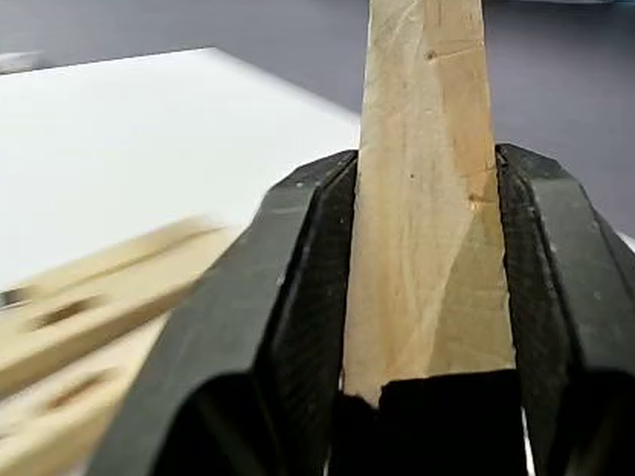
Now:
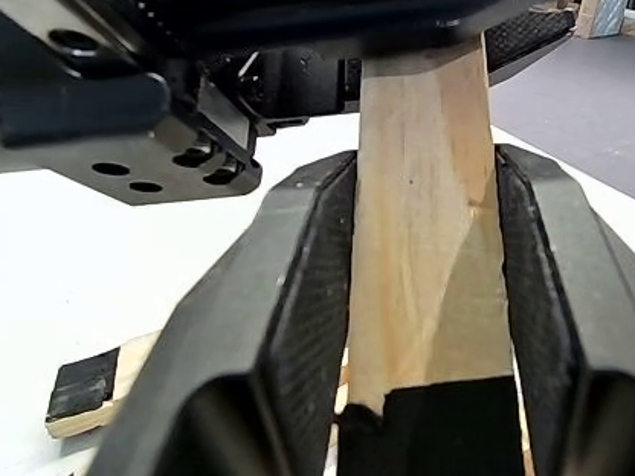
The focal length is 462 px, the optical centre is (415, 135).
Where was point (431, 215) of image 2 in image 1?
moved
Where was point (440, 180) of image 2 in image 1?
moved
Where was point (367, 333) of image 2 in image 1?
moved
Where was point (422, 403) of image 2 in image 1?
on the gripper
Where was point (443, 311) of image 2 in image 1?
moved
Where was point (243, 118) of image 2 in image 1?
out of view
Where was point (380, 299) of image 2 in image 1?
moved
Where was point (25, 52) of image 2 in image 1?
out of view
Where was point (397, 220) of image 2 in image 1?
moved
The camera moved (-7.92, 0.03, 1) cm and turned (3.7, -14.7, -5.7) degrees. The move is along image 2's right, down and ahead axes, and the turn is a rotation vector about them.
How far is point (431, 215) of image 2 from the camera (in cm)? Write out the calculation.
Same point in image 1: it moved, so can't triangulate
Depth by eye ≈ 9.2 cm
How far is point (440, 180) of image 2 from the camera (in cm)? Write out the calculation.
Same point in image 1: it moved, so can't triangulate
Depth by eye ≈ 9.3 cm
